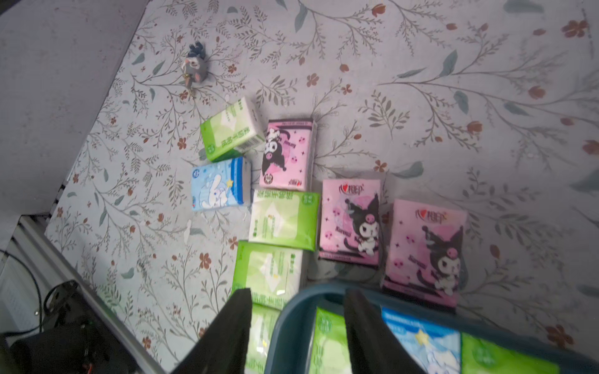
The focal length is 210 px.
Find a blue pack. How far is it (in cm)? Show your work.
Position in the image: (221, 181)
Edge pixels: (191, 187), (250, 180)
Span in the image = √((250 − 191)² + (187 − 180)²) = 59 px
Real span ≈ 7.5 cm
Depth = focal length × real span ÷ span in the image = 210 × 7.5 ÷ 59 = 26.7 cm
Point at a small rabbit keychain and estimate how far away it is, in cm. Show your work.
Position in the image: (194, 66)
Edge pixels: (182, 69), (206, 69)
Span in the image = 206 − 182 = 24 px
Real span ≈ 3.3 cm
Depth = focal length × real span ÷ span in the image = 210 × 3.3 ÷ 24 = 28.9 cm
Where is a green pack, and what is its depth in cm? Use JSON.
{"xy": [284, 222], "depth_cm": 20.8}
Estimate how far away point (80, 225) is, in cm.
35.7
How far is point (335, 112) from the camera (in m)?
0.242
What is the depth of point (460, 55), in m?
0.208
